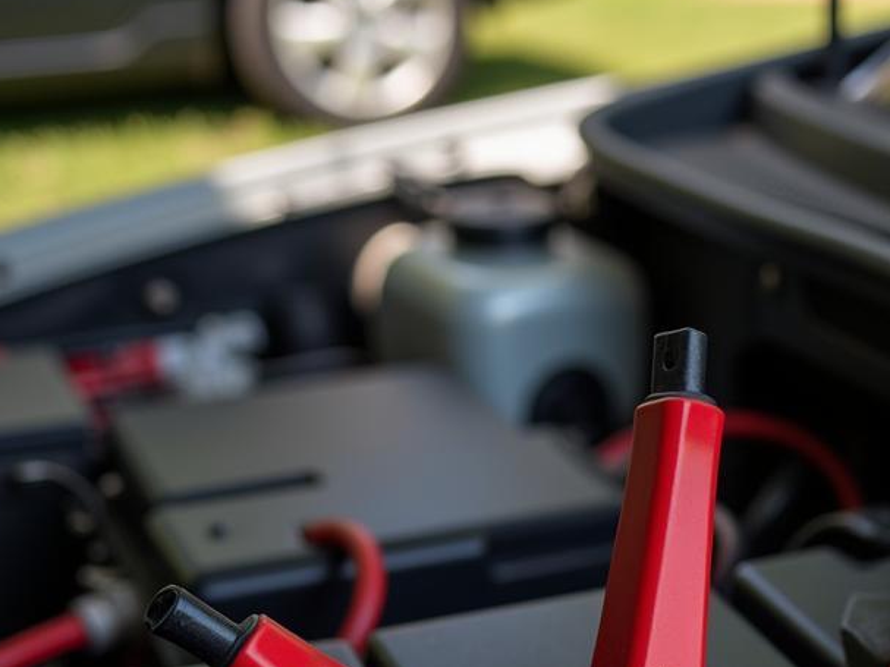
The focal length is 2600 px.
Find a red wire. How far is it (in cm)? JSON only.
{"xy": [774, 437], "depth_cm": 89.3}
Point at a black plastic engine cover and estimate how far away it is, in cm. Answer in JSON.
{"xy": [374, 478], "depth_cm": 80.5}
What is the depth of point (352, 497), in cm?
78.9
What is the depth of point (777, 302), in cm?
88.8
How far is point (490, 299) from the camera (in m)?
0.927
